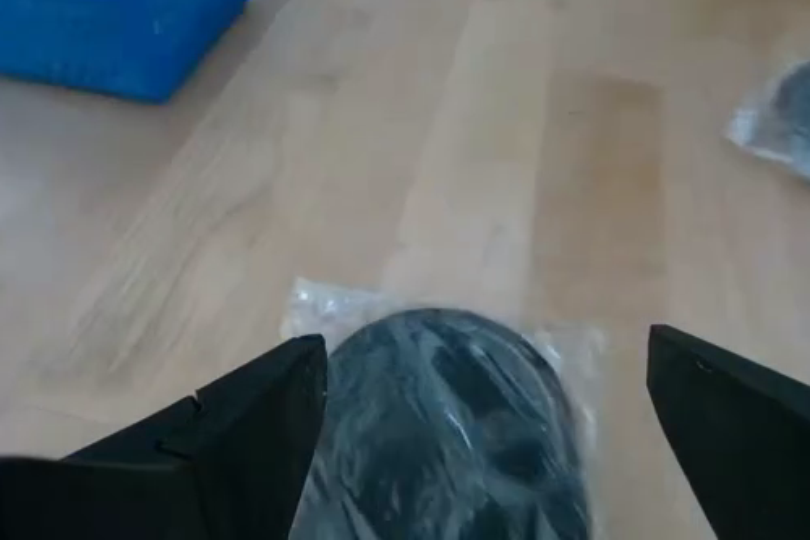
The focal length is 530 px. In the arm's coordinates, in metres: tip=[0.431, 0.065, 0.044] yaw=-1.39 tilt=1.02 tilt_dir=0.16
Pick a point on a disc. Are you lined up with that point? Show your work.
Disc: pixel (447, 419)
Where the gripper would land, going straight down: (468, 411)
Error right in the image ≈ -0.005 m
Error up in the image ≈ -0.002 m
Image right, in the arm's axes = (cos(yaw), sin(yaw)) = (cos(-1.39), sin(-1.39)) = (0.180, -0.984)
Image up, in the arm's axes = (-sin(yaw), cos(yaw)) = (0.984, 0.180)
Move = error right × image right + error up × image up = -0.005 × (0.180, -0.984) + (-0.002) × (0.984, 0.180) = (-0.003, 0.005) m
Goal = tip + move = (0.431, 0.065) + (-0.003, 0.005) = (0.428, 0.070) m
Length of the move = √((-0.003)² + 0.005²) = 0.006 m
Lined up (within 0.02 m)? 0.006 < 0.02, so yes
